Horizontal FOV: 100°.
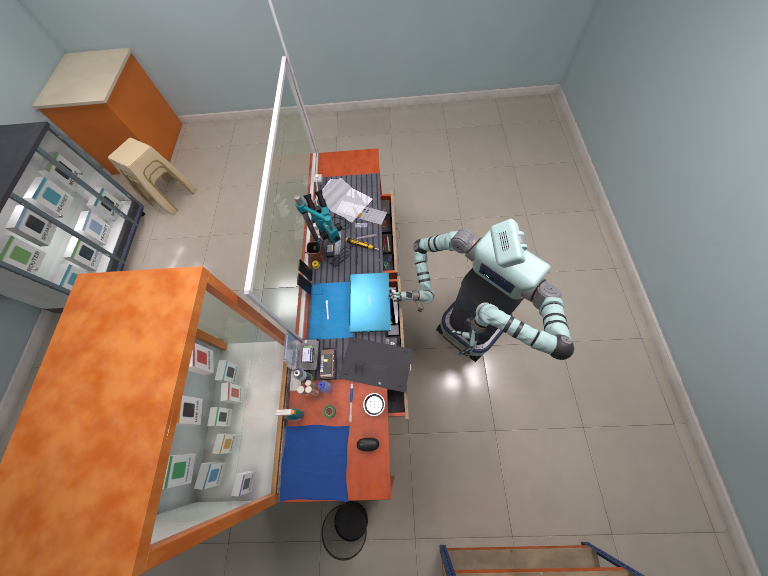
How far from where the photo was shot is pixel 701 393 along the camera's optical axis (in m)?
2.074

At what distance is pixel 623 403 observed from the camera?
89.29 inches

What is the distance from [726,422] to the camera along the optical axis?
1923mm

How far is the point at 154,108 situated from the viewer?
3.376 metres

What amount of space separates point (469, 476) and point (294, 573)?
49.04 inches

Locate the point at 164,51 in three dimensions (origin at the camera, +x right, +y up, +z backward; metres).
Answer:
(-2.133, 2.298, -3.123)

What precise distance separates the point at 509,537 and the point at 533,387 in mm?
949

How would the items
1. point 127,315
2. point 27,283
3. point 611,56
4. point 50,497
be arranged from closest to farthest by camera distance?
point 50,497
point 127,315
point 27,283
point 611,56

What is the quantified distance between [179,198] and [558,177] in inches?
150.94

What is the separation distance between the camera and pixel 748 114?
5.615ft

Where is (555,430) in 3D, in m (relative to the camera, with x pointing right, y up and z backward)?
(1.188, -0.987, -2.226)

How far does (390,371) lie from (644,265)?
7.280 feet

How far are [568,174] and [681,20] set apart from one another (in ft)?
4.074

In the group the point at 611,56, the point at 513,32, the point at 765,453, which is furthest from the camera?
the point at 513,32

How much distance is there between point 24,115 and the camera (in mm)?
2733

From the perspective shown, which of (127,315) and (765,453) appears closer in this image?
(127,315)

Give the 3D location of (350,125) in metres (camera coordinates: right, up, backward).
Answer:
(-0.378, 1.834, -3.628)

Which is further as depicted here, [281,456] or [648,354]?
[648,354]

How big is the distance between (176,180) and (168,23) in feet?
4.525

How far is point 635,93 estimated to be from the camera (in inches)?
97.72

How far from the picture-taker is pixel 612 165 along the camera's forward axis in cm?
278.7

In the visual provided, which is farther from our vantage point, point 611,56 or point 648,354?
point 611,56

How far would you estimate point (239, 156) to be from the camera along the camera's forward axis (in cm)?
353.6
